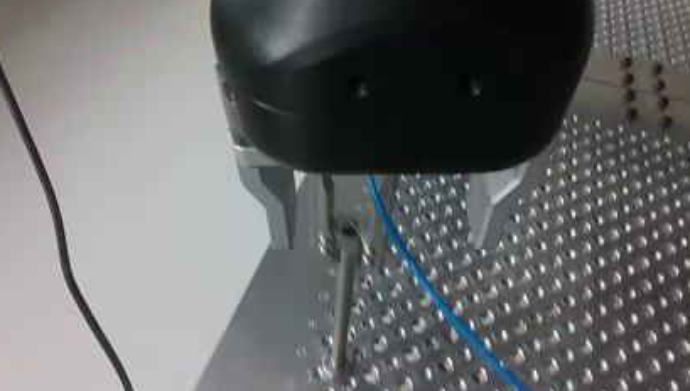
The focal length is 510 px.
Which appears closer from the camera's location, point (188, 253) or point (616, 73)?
point (188, 253)

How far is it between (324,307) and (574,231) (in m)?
0.194

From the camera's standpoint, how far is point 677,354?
313 mm

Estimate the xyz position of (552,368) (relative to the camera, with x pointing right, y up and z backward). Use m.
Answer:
(0.124, -0.103, -0.304)

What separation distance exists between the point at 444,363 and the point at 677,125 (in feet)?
1.100

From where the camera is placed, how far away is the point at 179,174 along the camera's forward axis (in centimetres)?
42.1

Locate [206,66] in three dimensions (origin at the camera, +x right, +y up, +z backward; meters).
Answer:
(-0.141, 0.132, -0.531)

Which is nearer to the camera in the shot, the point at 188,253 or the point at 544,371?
the point at 544,371

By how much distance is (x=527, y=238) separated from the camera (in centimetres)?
37.0

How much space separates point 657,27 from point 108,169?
598mm

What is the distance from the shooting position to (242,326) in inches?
12.30

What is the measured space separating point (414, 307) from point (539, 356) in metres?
0.080

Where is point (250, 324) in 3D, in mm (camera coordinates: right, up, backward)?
(-58, -79, -313)

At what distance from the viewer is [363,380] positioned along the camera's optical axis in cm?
29.2

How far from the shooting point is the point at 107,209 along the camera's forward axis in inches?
15.52

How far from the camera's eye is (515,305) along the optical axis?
331mm

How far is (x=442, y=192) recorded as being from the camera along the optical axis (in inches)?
15.59

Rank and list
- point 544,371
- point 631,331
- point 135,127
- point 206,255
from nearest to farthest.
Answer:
point 544,371, point 631,331, point 206,255, point 135,127

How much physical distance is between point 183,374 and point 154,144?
217 millimetres

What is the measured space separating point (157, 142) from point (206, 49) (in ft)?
0.502

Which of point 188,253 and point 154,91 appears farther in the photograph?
point 154,91

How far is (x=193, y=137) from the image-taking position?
45.4 centimetres

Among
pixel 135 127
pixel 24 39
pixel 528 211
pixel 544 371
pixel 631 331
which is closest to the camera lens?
pixel 544 371
